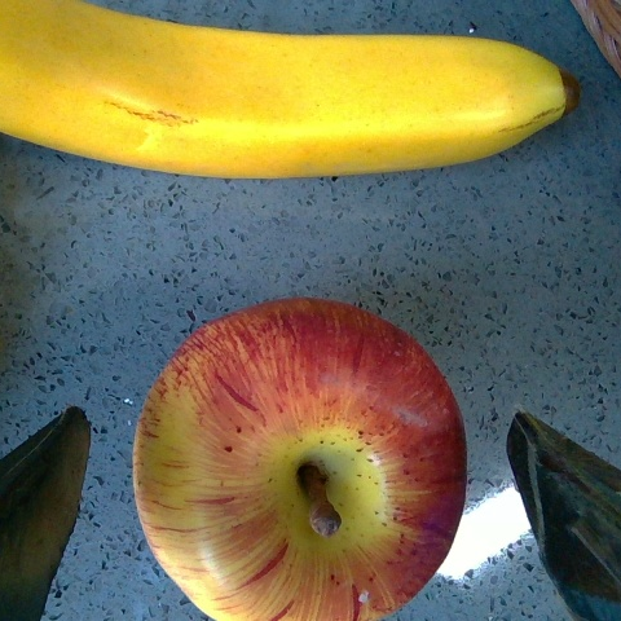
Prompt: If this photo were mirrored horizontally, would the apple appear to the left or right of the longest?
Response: left

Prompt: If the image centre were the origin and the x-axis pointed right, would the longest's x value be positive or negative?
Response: negative

